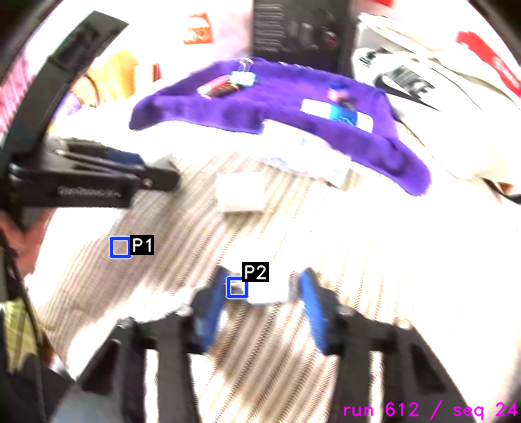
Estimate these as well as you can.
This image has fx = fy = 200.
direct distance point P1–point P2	11 cm.
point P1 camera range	14 cm.
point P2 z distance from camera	12 cm.
